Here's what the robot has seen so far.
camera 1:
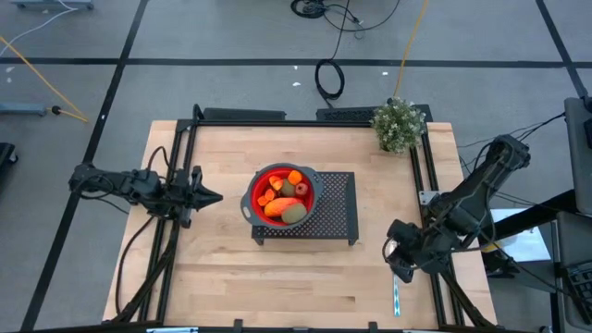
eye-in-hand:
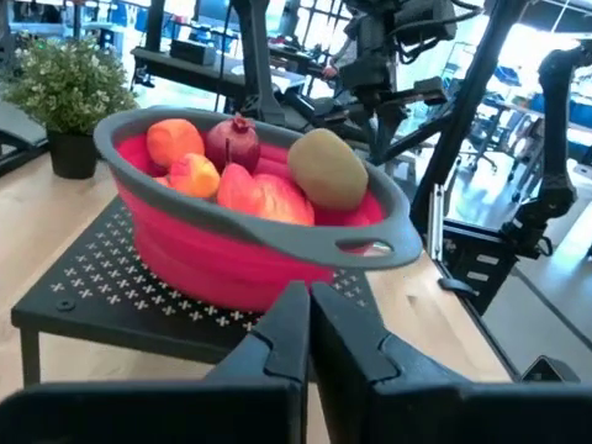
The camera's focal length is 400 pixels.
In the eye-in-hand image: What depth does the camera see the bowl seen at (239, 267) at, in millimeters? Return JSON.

{"result_mm": 207}

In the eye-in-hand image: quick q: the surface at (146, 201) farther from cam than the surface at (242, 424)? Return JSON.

{"result": true}

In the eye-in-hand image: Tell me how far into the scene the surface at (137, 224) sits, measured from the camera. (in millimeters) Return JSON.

{"result_mm": 229}

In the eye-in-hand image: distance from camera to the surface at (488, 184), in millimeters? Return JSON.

{"result_mm": 4997}

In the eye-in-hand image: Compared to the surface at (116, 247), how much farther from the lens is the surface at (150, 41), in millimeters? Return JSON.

{"result_mm": 973}

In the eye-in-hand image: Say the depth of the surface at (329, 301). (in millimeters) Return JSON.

{"result_mm": 92}

